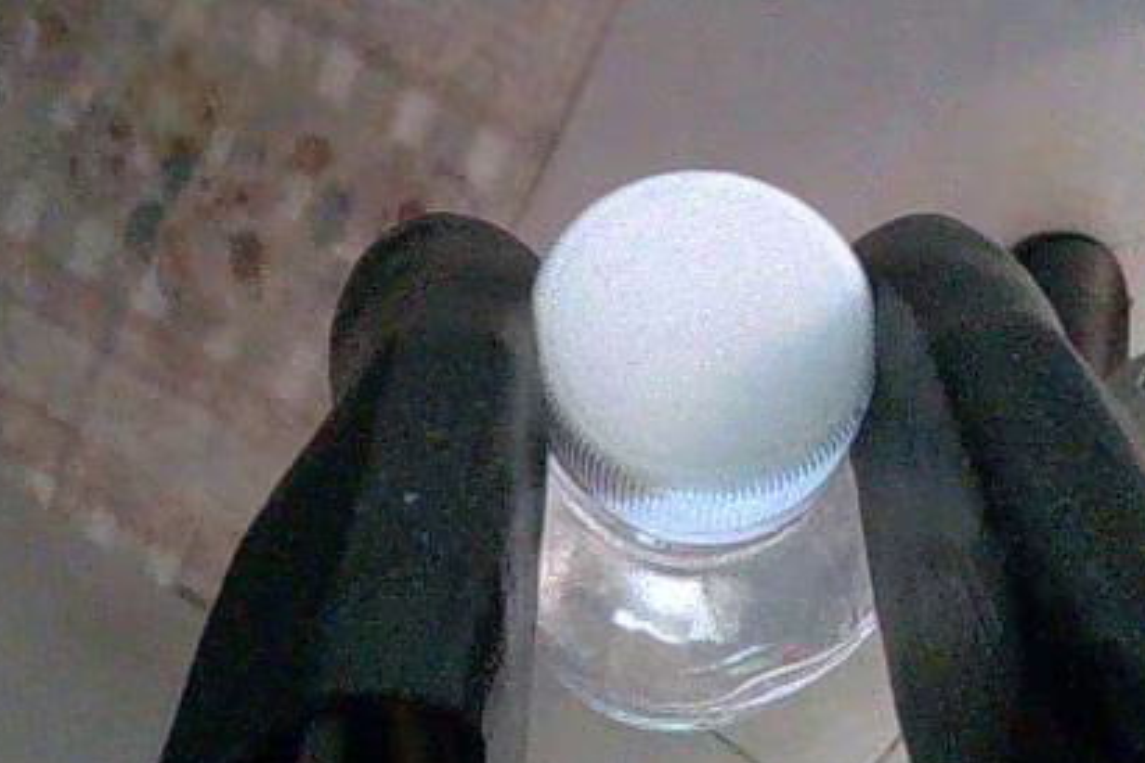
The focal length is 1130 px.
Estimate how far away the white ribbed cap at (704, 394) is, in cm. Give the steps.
Physical span ≈ 2.9 cm
Endpoints: (704, 174), (704, 541)
Apparent span = 541 - 174 = 367 px
Distance = focal length × physical span / apparent span = 1130 × 2.9 / 367 = 8.9 cm
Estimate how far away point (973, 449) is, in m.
0.07
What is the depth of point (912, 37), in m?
0.61
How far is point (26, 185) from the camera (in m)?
0.74
